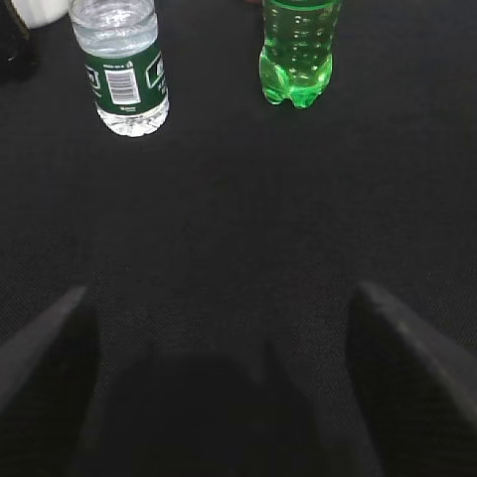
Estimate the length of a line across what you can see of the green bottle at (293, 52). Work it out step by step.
Real size ≈ 5.5 cm
Edge pixels: (262, 51), (332, 55)
Apparent size = √((332 − 262)² + (55 − 51)²) = 70 px
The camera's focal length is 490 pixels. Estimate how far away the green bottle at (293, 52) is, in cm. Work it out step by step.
Distance from the camera = focal length × real size / apparent size = 490 × 5.5 / 70 = 38.5 cm
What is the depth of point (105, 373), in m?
0.270
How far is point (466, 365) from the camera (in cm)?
8.2
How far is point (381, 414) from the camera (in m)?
0.102
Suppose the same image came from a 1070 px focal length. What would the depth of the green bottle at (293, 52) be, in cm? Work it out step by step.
Distance from the camera = focal length × real size / apparent size = 1070 × 5.5 / 70 = 84.1 cm
